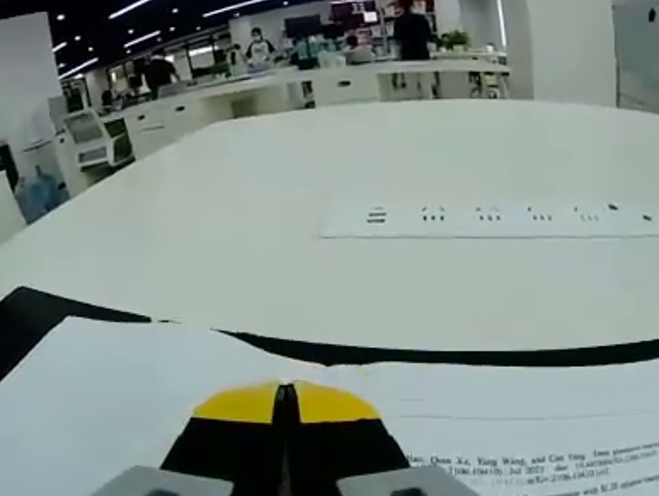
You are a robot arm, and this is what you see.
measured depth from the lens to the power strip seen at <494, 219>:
24.0 centimeters.
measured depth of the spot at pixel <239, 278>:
21.5 centimeters.
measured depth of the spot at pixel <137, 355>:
15.6 centimeters.
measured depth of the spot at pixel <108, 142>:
244.3 centimeters.
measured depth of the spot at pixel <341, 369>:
13.3 centimeters.
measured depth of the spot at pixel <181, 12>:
442.4 centimeters.
